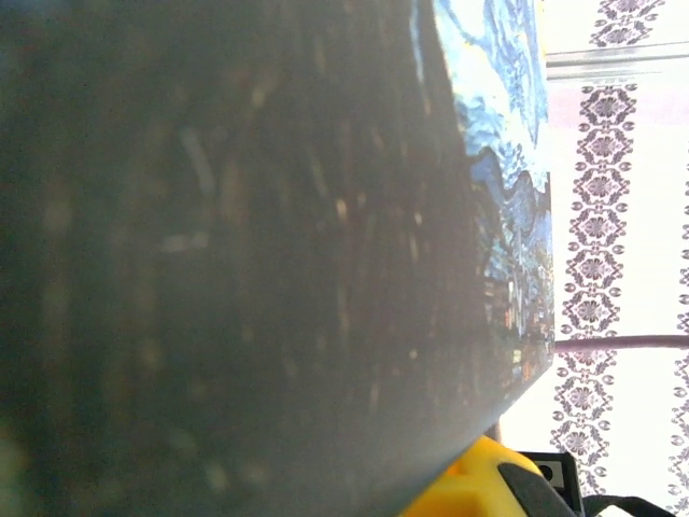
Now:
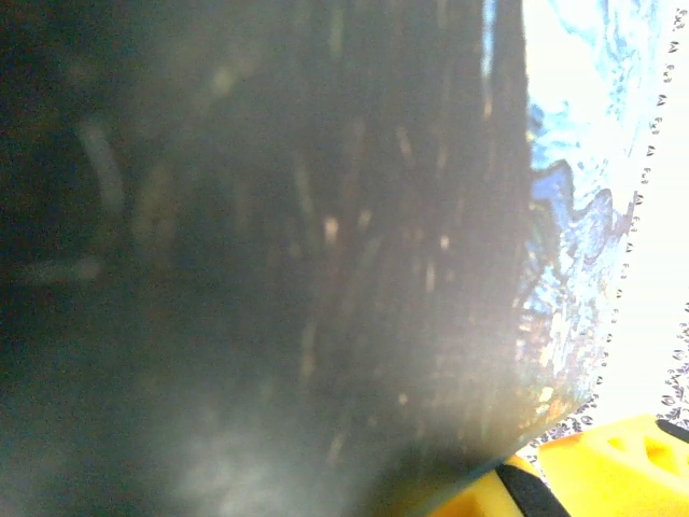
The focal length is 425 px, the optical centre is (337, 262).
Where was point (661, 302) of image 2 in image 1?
[535, 411]
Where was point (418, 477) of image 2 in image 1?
on the gripper
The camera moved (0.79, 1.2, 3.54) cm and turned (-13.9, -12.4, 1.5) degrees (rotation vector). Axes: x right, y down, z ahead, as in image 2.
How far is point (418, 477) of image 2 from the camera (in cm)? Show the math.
Same point in image 1: it moves with the camera, so can't triangulate
Depth ≈ 6.1 cm
